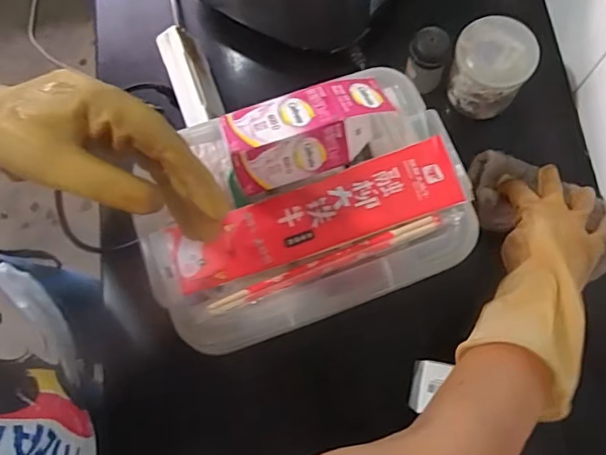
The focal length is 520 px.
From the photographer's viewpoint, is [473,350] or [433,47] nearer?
[473,350]

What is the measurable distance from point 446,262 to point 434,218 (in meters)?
0.04

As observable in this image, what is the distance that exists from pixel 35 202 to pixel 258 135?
148.7 cm

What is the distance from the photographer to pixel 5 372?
31.0 cm

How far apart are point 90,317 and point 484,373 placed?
0.65m

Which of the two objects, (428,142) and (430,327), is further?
(430,327)

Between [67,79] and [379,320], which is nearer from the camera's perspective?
[67,79]

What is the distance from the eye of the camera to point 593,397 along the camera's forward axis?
0.65m

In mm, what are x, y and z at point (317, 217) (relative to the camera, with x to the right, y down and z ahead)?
(12, -8, 416)

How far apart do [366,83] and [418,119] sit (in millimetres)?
58

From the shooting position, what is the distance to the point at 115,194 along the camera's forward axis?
29.4 centimetres

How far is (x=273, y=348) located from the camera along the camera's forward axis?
82.1cm

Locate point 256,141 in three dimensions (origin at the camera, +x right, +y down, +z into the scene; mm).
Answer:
(-36, -67, 403)

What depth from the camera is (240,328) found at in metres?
0.42

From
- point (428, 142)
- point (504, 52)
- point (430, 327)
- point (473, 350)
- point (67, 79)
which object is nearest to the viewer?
point (67, 79)

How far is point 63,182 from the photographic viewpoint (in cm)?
29.4

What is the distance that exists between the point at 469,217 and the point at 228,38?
1.476ft

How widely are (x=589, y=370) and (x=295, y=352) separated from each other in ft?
1.36

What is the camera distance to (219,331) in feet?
1.37

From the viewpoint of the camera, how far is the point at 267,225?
0.42m

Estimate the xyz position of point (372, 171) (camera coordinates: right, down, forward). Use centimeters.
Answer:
(5.8, -4.6, 42.6)

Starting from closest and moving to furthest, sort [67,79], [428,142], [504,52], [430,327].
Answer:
1. [67,79]
2. [428,142]
3. [504,52]
4. [430,327]

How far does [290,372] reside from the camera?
0.80 m
